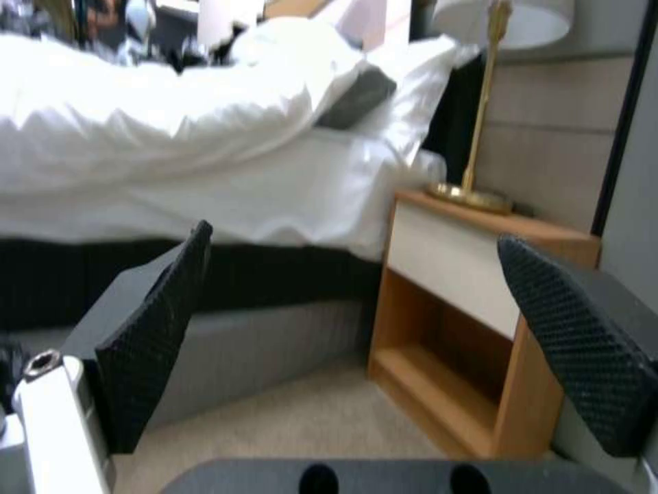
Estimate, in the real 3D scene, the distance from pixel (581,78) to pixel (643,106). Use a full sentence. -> The segment joining pixel (581,78) and pixel (643,106) has a length of 5.3 in.
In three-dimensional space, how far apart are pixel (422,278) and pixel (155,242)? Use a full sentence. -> distance from pixel (422,278) to pixel (155,242) is roughly 23.5 in
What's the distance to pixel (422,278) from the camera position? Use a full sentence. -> From the viewpoint of this photo, pixel (422,278) is 32.4 in away.
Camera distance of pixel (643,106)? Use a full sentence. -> Pixel (643,106) appears at a camera distance of 27.7 in.
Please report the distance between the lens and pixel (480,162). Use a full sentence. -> The camera is separated from pixel (480,162) by 39.9 in.
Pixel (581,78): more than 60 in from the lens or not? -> no
